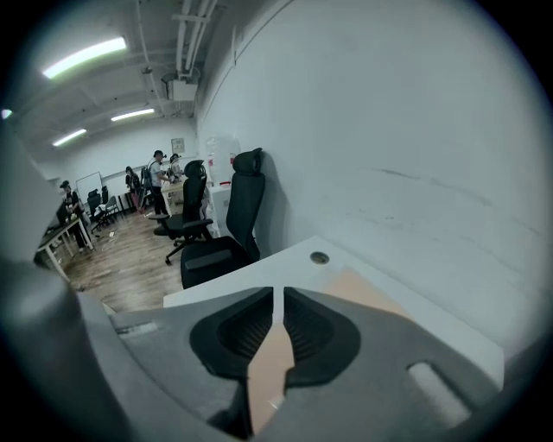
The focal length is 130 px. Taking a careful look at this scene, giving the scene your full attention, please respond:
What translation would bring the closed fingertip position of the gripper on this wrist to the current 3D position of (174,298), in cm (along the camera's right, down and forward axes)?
(-28.8, 17.1, 17.5)

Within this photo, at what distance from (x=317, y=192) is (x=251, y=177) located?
0.424 meters

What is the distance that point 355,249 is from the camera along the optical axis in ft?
1.460

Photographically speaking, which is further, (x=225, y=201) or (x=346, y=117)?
(x=225, y=201)

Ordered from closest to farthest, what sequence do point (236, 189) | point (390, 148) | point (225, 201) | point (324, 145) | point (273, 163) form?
point (390, 148) < point (324, 145) < point (273, 163) < point (236, 189) < point (225, 201)

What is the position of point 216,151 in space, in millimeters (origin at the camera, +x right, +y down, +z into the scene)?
(-533, -605, 1004)

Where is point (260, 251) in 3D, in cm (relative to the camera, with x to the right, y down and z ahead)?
(-16.1, 30.2, 122.4)

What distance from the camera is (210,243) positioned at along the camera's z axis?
1.002 m

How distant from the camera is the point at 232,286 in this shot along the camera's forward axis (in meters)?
0.337

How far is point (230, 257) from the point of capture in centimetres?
63.3

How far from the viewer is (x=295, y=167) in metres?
0.604

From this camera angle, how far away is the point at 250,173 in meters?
0.776

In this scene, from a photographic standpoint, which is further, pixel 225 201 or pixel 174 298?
pixel 225 201

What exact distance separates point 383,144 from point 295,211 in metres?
0.488

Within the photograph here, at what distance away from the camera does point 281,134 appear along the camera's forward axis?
0.610 meters

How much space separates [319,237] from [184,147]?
5302mm

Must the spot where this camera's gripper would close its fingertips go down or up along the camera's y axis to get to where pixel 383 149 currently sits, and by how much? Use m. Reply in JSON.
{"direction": "up", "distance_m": 0.258}

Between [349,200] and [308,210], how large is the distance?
0.679 ft

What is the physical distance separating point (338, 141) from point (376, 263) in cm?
45.5

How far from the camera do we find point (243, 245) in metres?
0.812

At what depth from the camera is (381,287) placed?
0.305 metres

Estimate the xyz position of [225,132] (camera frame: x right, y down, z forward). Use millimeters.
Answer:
(-622, -1050, 1321)

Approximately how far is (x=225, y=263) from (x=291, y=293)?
25.93 inches

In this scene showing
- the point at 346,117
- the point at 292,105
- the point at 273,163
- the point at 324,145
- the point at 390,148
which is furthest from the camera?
the point at 273,163

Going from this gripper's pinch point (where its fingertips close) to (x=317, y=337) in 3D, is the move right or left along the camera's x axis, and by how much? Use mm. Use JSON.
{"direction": "right", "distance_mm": 31}

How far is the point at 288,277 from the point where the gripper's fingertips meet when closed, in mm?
293

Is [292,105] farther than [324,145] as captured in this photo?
Yes
